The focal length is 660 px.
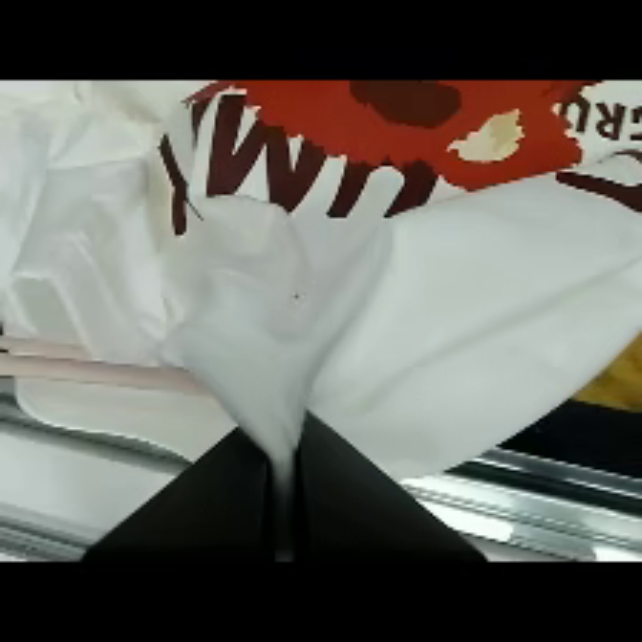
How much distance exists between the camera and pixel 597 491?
42.0 cm

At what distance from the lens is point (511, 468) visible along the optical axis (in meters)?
0.430

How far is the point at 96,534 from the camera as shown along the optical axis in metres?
0.538

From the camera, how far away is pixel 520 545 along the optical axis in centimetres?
44.3

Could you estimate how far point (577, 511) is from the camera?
427 mm

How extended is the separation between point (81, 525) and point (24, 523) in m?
0.053

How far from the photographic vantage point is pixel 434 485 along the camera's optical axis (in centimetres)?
44.6

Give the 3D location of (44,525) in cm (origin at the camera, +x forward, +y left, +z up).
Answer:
(54.8, 19.5, -14.3)

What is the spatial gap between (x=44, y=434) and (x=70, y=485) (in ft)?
0.153

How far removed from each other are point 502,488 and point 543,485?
0.082 feet

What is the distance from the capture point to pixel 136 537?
0.475 ft

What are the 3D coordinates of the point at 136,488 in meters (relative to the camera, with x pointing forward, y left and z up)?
(0.519, 0.112, -0.106)

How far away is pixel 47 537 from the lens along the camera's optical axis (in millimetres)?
549

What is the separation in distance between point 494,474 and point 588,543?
7.4 cm

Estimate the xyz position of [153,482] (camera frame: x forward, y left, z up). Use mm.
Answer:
(514, 98, -101)

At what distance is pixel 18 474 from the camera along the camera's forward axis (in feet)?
1.776

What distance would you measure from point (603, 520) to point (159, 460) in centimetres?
31.5
